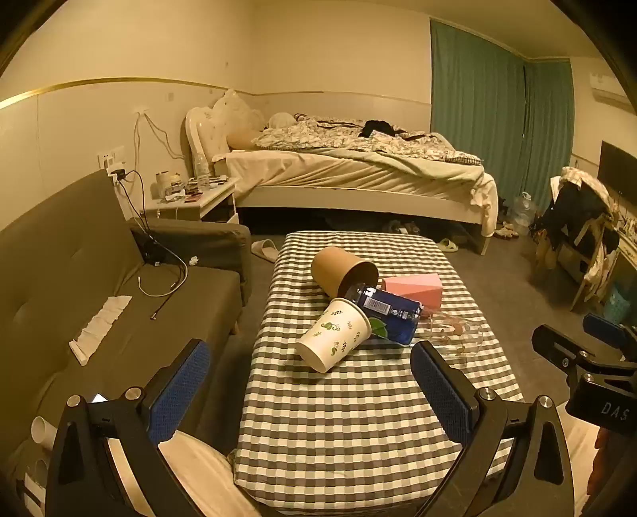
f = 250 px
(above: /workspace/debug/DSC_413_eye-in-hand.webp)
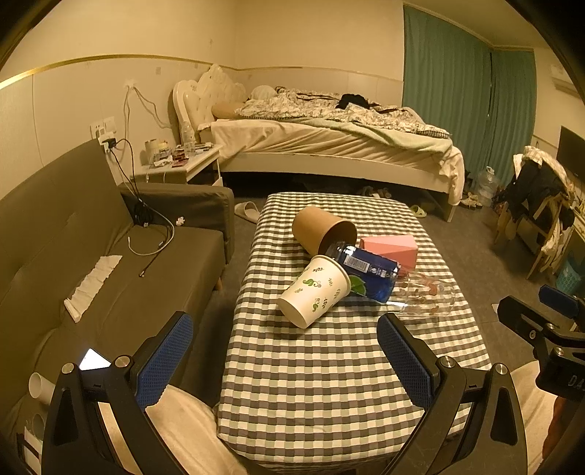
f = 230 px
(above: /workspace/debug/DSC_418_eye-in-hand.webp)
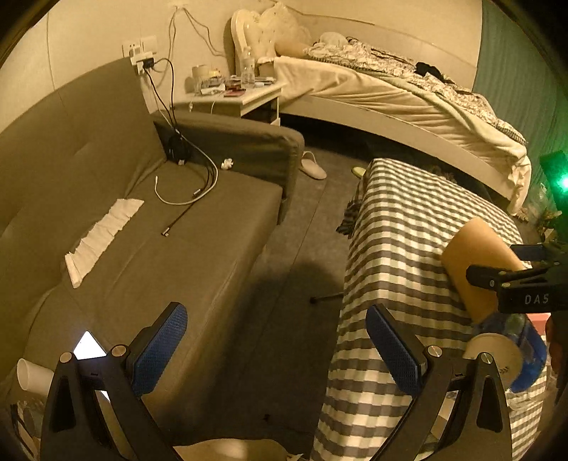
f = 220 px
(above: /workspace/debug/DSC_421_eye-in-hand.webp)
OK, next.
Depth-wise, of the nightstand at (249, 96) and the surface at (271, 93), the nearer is the nightstand at (249, 96).
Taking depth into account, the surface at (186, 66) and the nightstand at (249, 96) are 41 cm apart.
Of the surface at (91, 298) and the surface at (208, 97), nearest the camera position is the surface at (91, 298).
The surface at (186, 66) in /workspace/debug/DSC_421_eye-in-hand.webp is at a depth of 71 cm.
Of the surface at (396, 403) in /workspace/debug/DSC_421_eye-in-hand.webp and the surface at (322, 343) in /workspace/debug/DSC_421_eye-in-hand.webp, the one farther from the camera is the surface at (322, 343) in /workspace/debug/DSC_421_eye-in-hand.webp.
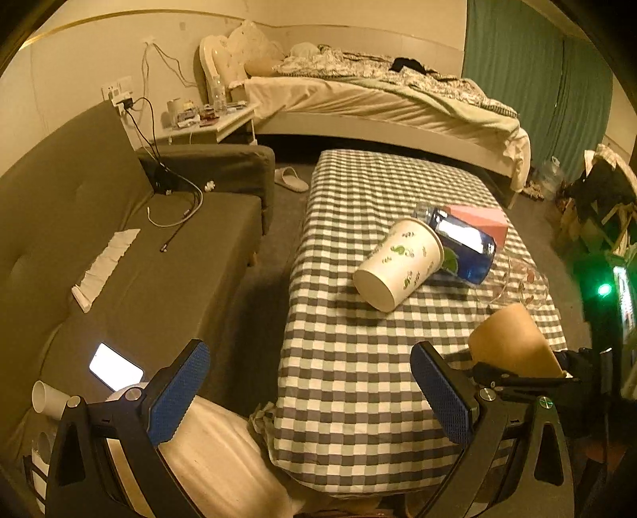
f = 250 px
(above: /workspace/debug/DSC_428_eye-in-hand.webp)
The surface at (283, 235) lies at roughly 106 cm from the camera.
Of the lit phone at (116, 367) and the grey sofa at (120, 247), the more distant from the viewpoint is the grey sofa.
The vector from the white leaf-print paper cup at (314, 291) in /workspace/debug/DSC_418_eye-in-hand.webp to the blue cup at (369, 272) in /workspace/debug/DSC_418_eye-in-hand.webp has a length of 8 cm.
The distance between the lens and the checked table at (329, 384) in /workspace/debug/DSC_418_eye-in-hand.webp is 23 cm.
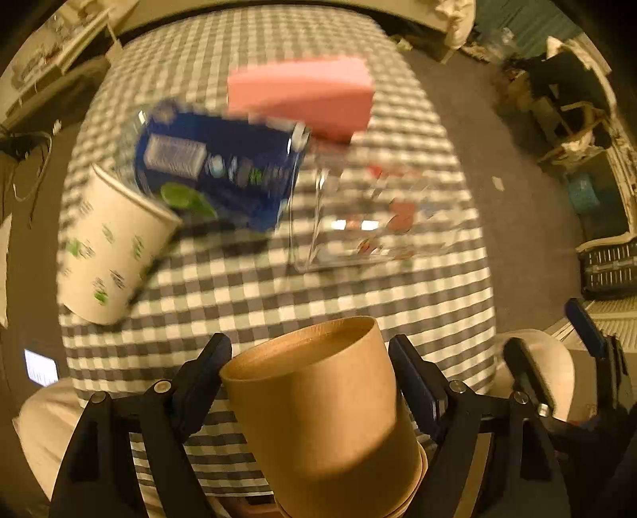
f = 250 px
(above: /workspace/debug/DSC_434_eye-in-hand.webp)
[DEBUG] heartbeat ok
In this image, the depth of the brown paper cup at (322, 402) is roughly 7 cm.
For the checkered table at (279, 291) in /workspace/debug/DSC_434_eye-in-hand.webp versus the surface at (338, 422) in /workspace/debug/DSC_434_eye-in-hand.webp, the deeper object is the checkered table at (279, 291) in /workspace/debug/DSC_434_eye-in-hand.webp.
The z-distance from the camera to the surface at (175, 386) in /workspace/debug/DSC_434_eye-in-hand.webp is 7 cm.
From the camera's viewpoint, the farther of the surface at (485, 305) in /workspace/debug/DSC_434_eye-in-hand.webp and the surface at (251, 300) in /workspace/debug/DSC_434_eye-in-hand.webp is the surface at (485, 305) in /workspace/debug/DSC_434_eye-in-hand.webp.
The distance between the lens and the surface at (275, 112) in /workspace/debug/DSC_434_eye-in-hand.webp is 13 cm.
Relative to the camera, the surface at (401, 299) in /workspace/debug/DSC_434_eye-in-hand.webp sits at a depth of 17 cm.
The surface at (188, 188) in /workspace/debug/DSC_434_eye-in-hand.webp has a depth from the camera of 11 cm.
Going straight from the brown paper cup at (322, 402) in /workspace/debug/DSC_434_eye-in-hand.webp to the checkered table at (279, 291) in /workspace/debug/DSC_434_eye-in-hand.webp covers 10 cm.
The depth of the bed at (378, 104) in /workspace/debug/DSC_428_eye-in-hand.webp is 107 cm.
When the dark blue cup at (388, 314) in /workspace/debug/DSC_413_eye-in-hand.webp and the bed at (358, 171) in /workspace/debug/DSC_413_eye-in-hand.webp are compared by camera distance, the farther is the bed.
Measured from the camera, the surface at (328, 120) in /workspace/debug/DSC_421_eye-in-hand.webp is 108 cm away.
